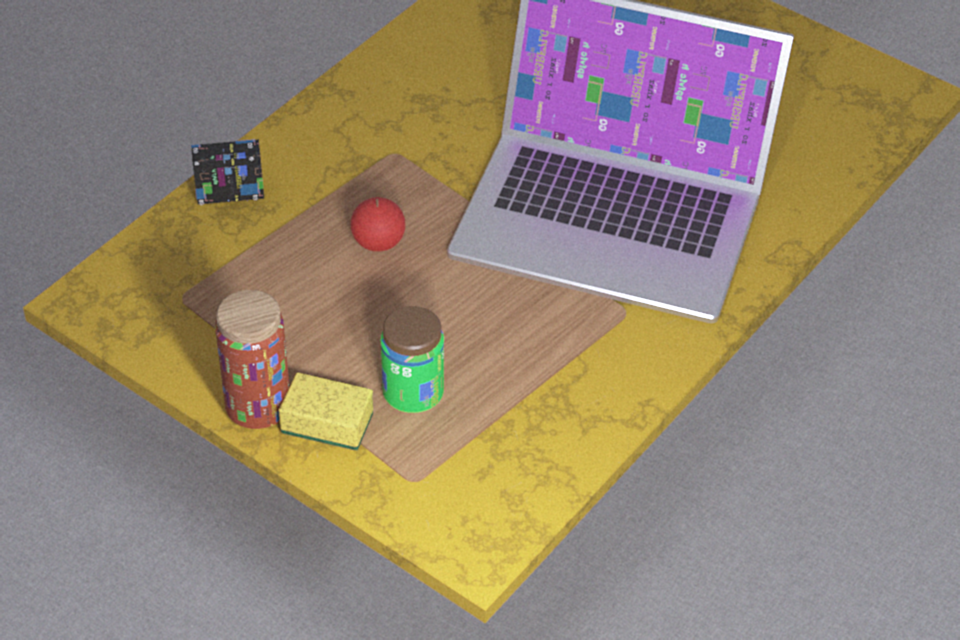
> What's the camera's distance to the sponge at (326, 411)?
~6.9 feet
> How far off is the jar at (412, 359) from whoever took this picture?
~6.8 feet
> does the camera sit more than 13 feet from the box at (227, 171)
nope
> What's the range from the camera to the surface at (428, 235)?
~7.6 feet
